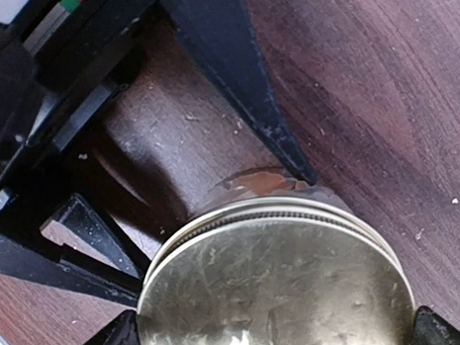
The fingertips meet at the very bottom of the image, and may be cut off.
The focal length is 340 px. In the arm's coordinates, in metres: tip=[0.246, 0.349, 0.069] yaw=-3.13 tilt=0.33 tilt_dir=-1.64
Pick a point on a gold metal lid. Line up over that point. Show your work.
Gold metal lid: at (282, 300)
Spot straight below the gripper: (276, 331)
Error right in the picture ≈ 0.001 m
Error up in the picture ≈ 0.017 m
Picture right, in the arm's axes = (cos(yaw), sin(yaw)) = (cos(-3.13), sin(-3.13)) = (-1.000, -0.012)
Picture up, in the arm's axes = (-sin(yaw), cos(yaw)) = (0.012, -1.000)
Move = error right × picture right + error up × picture up = 0.001 × (-1.000, -0.012) + 0.017 × (0.012, -1.000) = (-0.001, -0.017) m
Goal = tip + move = (0.246, 0.349) + (-0.001, -0.017) = (0.245, 0.332) m
Distance to move = √((-0.001)² + (-0.017)²) = 0.017 m
Lined up before the move (within 0.02 m)? 0.017 < 0.02, so yes
